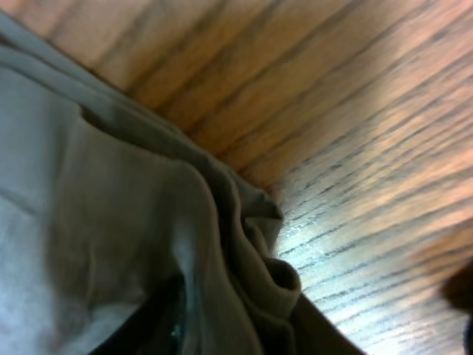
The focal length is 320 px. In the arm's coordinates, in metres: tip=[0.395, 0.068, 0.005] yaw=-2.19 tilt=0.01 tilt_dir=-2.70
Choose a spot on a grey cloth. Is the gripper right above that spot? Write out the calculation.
Grey cloth: pixel (77, 206)
Where the gripper would land: (225, 270)
Offset right in the picture ≈ -0.043 m
Offset up in the picture ≈ 0.024 m
Picture right, in the arm's axes = (cos(yaw), sin(yaw)) = (cos(-2.19), sin(-2.19)) = (-0.580, -0.814)
Picture up, in the arm's axes = (-sin(yaw), cos(yaw)) = (0.814, -0.580)
Move = offset right × picture right + offset up × picture up = -0.043 × (-0.580, -0.814) + 0.024 × (0.814, -0.580) = (0.044, 0.021) m
Goal = tip + move = (0.395, 0.068) + (0.044, 0.021) = (0.439, 0.089) m
Length of the move = √(0.044² + 0.021²) = 0.049 m
Lined up (within 0.02 m)? 0.049 ≥ 0.02, so no
